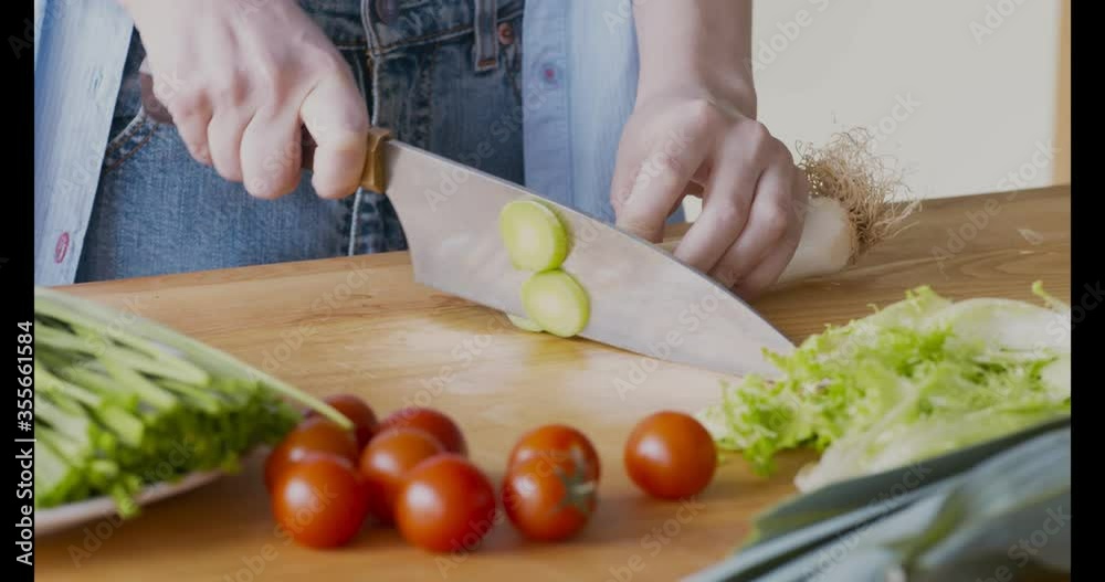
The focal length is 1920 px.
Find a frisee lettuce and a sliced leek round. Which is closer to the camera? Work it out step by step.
Frisee lettuce: at (903, 384), depth ~ 70.8 cm
Sliced leek round: at (533, 235), depth ~ 89.9 cm
Compare the depths: 70.8 < 89.9
Answer: frisee lettuce
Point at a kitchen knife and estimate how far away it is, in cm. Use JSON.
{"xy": [597, 260], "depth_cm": 89.8}
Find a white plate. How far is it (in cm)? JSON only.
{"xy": [107, 504], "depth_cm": 65.3}
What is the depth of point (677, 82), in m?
1.016
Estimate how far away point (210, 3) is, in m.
0.929
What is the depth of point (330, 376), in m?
0.864
